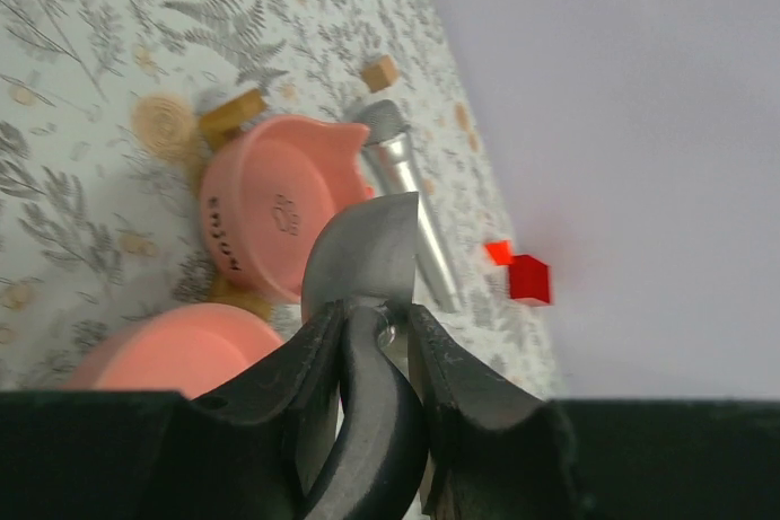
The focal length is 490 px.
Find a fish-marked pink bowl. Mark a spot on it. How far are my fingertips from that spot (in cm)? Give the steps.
Where the fingertips would meet: at (374, 315), depth ≈ 14.9 cm
Fish-marked pink bowl: at (281, 178), depth ≈ 34.1 cm
Forward = object depth - fingertip depth = 34.1 - 14.9 = 19.2 cm
Right of the fingertips ≈ -6.8 cm
Down from the fingertips ≈ -7.2 cm
Total distance = √(forward² + right² + down²) = √(19.2² + (-6.8)² + (-7.2)²) = 21.6 cm
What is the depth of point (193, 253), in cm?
30.6
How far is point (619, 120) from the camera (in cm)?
63.1
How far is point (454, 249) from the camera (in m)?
0.592
